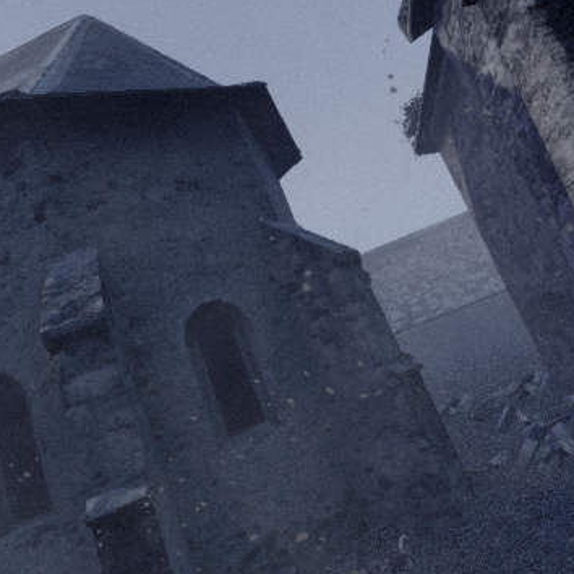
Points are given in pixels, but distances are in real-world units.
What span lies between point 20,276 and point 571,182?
646 centimetres

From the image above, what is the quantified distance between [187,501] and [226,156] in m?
5.10

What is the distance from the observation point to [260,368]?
25.1 feet

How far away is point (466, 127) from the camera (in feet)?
34.7

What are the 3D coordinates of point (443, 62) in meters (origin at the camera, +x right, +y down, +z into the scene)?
(3.16, -4.57, 10.15)

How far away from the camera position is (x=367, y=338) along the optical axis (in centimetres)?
732

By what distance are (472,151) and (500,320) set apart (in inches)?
882

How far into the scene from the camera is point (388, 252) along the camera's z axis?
3829 cm

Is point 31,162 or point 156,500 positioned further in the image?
point 31,162

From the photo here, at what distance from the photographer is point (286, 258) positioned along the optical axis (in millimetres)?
7913

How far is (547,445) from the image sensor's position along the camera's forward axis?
7881mm

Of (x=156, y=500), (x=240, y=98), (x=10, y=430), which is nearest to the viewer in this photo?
(x=156, y=500)

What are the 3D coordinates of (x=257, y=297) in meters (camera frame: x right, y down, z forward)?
(-0.46, 0.12, 7.83)

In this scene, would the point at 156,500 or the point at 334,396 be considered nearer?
the point at 156,500

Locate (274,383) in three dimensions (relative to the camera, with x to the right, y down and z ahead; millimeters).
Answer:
(-178, 1335, 7539)

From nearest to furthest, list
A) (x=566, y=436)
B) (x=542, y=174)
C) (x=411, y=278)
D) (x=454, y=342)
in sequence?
(x=542, y=174)
(x=566, y=436)
(x=454, y=342)
(x=411, y=278)

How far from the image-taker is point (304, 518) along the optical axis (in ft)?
23.4

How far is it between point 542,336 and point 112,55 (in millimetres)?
10802

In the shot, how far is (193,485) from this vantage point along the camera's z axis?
6653 millimetres

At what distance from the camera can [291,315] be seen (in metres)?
7.99

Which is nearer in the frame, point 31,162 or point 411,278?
point 31,162

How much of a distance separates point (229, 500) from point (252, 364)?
179 cm

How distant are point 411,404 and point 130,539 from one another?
3.80 meters
